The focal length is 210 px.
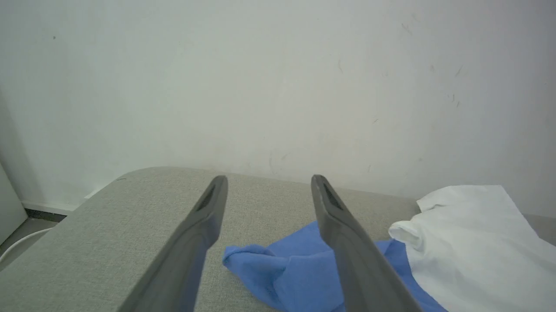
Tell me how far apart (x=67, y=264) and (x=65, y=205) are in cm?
67.4

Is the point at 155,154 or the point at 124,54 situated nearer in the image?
the point at 124,54

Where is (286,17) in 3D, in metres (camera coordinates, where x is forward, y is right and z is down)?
(0.430, 0.020, -0.302)

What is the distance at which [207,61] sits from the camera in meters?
0.474

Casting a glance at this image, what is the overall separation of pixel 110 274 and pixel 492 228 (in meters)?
0.480

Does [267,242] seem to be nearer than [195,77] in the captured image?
Yes

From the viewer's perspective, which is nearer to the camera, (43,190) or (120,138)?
(120,138)

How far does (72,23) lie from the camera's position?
448 millimetres

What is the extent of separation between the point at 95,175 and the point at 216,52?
52.7 cm

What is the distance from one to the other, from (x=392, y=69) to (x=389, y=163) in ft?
0.773

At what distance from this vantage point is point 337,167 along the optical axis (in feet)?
1.886

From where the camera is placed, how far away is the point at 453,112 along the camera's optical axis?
497 millimetres

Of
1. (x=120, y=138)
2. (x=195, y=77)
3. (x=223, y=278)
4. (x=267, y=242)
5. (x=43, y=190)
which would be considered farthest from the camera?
(x=43, y=190)

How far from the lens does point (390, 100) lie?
19.38 inches

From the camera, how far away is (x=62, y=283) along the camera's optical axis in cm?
20.3

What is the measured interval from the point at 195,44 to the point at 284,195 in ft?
1.243

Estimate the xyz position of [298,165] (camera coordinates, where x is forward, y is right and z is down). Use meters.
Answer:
(0.578, 0.058, 0.001)

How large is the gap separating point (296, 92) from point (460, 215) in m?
0.384

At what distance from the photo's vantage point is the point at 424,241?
10.55 inches

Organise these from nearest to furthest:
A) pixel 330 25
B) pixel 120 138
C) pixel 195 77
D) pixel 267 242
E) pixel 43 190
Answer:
1. pixel 267 242
2. pixel 330 25
3. pixel 195 77
4. pixel 120 138
5. pixel 43 190

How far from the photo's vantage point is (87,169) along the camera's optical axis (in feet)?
2.026

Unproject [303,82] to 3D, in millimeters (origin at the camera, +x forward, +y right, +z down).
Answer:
(484, 60, -188)

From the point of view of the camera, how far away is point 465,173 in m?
0.565
